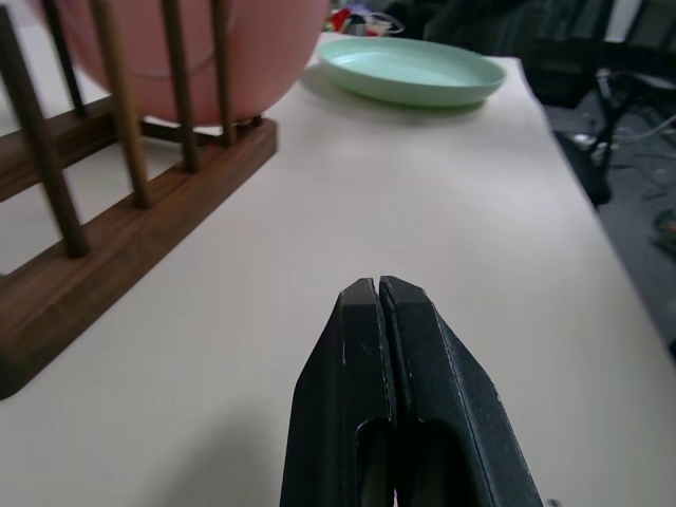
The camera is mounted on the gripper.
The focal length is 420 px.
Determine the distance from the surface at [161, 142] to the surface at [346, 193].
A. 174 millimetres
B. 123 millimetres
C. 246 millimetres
B
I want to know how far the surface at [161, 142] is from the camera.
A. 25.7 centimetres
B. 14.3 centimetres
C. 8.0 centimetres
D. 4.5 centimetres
A
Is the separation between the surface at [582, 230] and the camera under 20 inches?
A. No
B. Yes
B
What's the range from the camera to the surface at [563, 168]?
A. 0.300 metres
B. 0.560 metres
A
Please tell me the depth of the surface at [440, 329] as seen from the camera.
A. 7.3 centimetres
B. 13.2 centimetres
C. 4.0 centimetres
A
